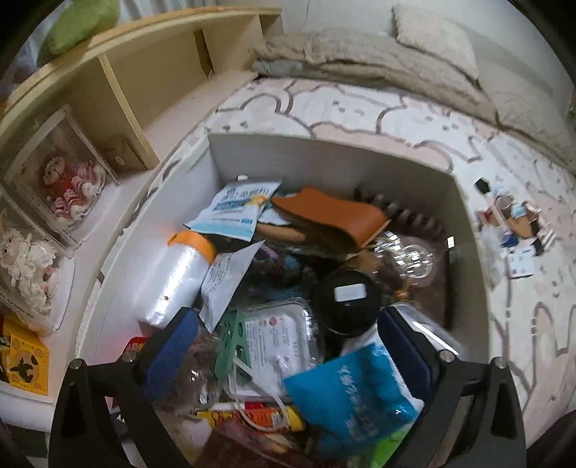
the spot at (145, 402) depth from viewpoint:
0.043 m.
the spot at (309, 268) or the spot at (315, 87) in front:
The spot at (309, 268).
which farther the spot at (288, 163) vs the spot at (150, 265):
The spot at (288, 163).
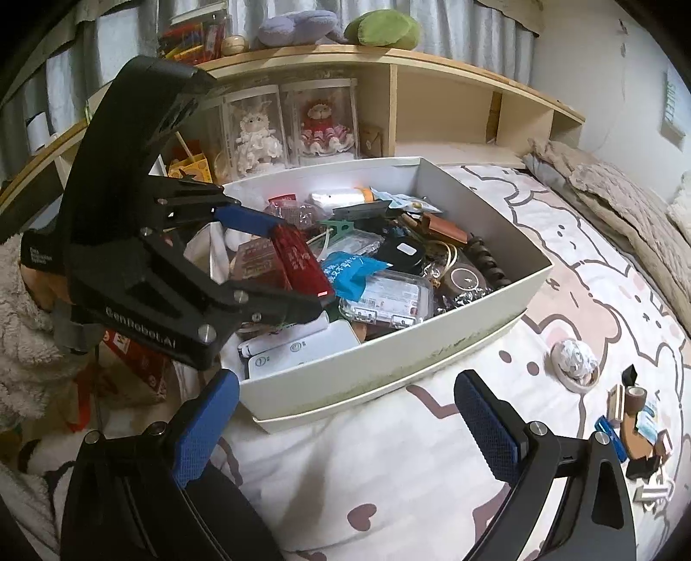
the spot at (245, 412) depth from viewpoint:
0.232 m.
the spot at (415, 461) or the spot at (160, 275) in front:
The spot at (160, 275).
which farther the spot at (307, 460) vs the spot at (214, 225):
The spot at (214, 225).
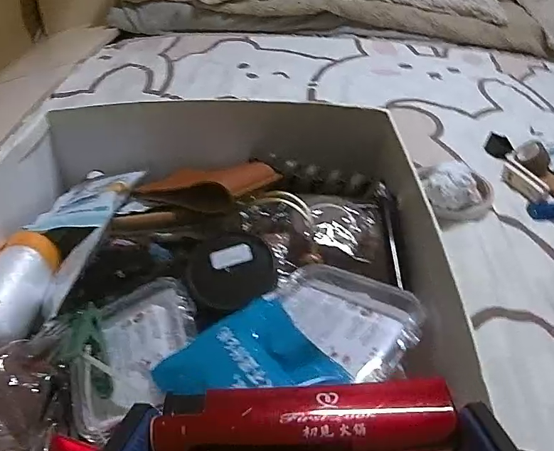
the spot at (302, 274) depth from viewpoint:
0.227 m.
the spot at (464, 241) or the spot at (294, 318) in front:
The spot at (294, 318).
which farther the spot at (65, 9) vs the spot at (407, 78):
The spot at (65, 9).
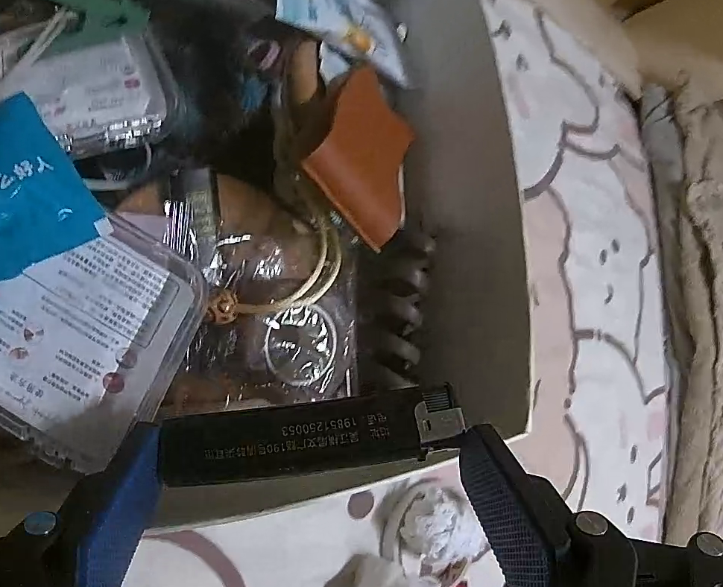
the spot at (13, 302) depth from viewpoint:
0.105 m.
the spot at (12, 358) or the spot at (515, 384) in front:
The spot at (12, 358).
which farther the spot at (41, 308) vs the spot at (72, 529):
The spot at (41, 308).
